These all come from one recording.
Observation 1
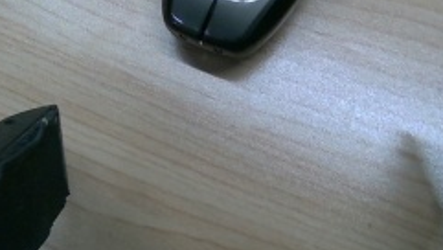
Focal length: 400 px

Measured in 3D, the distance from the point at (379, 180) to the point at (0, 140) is 4 inches.
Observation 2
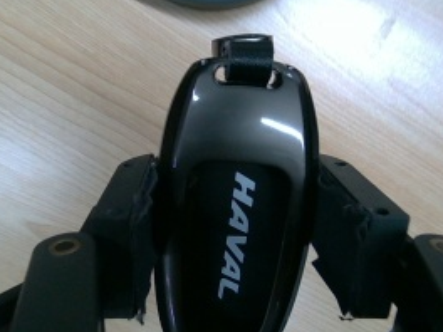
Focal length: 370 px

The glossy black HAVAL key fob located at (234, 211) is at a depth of 3 inches.
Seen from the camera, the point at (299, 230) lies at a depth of 4 inches.
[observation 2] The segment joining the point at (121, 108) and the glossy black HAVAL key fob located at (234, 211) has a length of 8 inches.
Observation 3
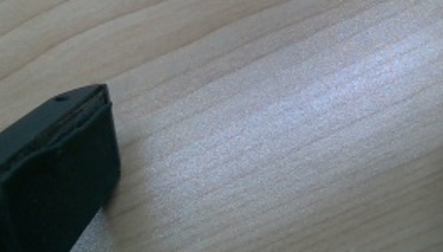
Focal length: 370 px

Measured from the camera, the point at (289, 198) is 5 inches away.
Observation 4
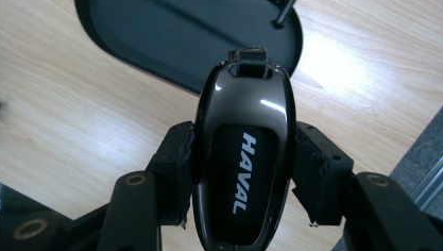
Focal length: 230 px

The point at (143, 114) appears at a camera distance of 13 inches.
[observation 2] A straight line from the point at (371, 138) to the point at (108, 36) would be 8 inches long.
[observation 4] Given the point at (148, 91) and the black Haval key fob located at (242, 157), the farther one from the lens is the point at (148, 91).
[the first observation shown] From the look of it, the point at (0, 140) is 3 inches from the camera.
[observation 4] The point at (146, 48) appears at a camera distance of 13 inches.
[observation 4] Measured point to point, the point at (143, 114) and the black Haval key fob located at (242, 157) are 11 inches apart.
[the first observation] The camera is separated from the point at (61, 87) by 5 inches.
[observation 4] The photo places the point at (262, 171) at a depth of 3 inches.
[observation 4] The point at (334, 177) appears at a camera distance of 3 inches.
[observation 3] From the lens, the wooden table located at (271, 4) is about 5 inches away.
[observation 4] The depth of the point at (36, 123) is 14 inches.
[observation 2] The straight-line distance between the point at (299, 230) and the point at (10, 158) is 10 inches.
